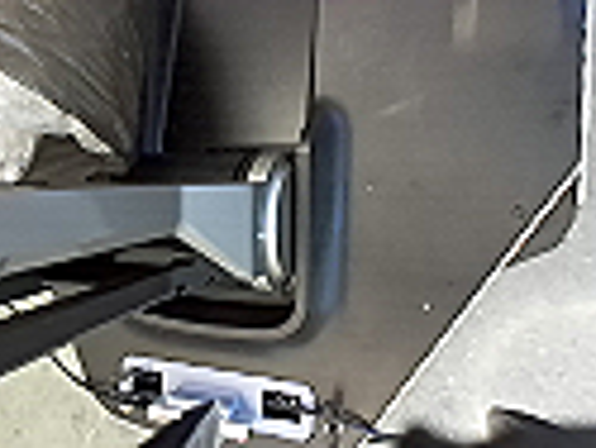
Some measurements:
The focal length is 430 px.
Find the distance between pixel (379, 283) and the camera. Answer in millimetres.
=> Approximately 383 millimetres.
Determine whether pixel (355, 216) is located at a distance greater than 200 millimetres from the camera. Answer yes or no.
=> yes
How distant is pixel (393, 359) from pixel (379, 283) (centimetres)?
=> Somewhere around 6.9 centimetres.
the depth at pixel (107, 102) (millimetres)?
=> About 326 millimetres from the camera.
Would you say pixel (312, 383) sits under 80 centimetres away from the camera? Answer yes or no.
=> yes
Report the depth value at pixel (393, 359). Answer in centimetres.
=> The depth is 38.2 centimetres.
